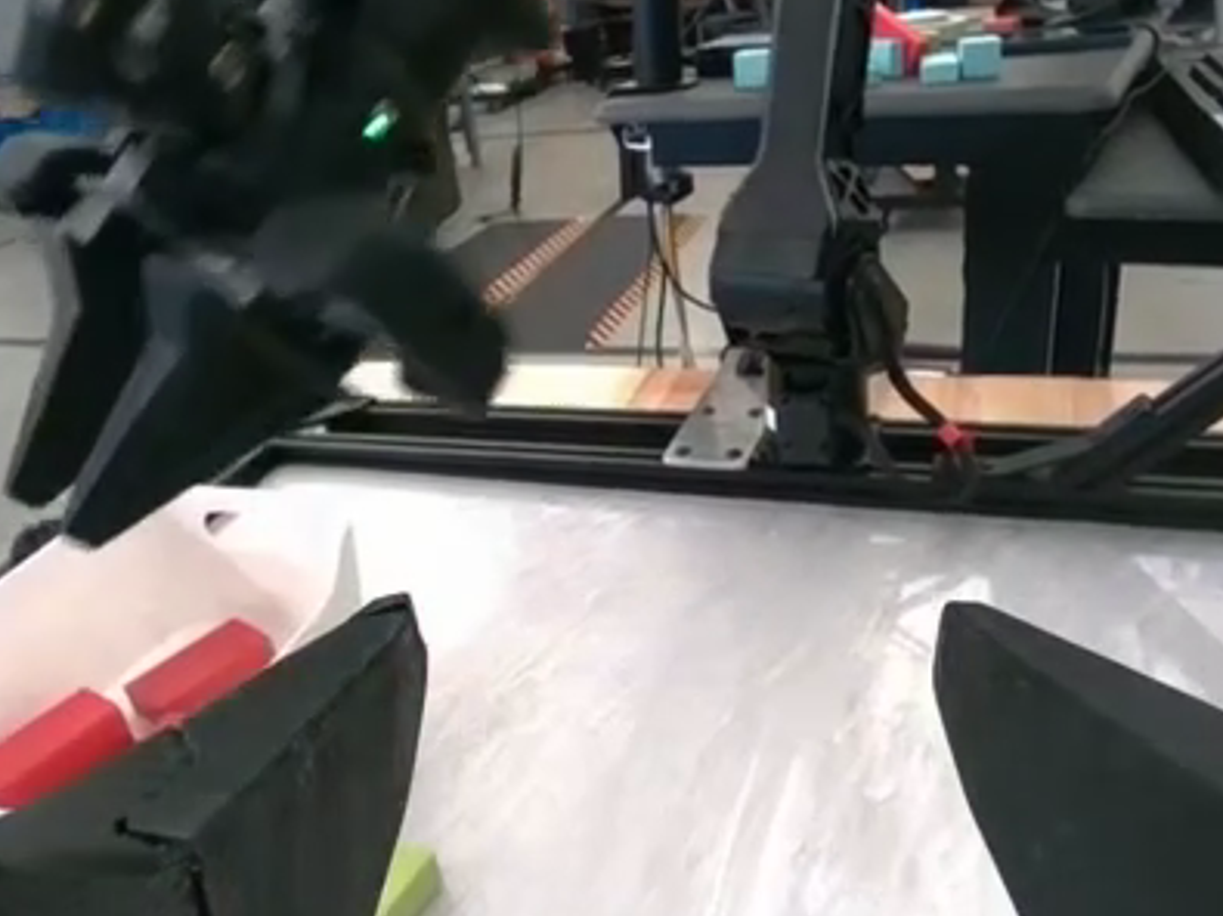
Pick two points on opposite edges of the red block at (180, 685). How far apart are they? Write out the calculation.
Real size: about 6.4 cm
Opposite edges: (137, 714), (262, 634)
Size in pixels = sqrt((262 - 137)^2 + (714 - 634)^2) = 148 px
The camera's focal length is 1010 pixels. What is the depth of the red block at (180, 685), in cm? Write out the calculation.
Distance = focal length * real size / size in pixels = 1010 * 6.4 / 148 = 43.7 cm
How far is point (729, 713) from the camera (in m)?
0.423
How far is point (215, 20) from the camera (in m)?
0.232
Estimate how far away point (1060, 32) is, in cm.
95.1
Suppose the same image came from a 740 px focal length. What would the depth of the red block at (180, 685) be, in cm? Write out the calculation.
Distance = focal length * real size / size in pixels = 740 * 6.4 / 148 = 32.0 cm
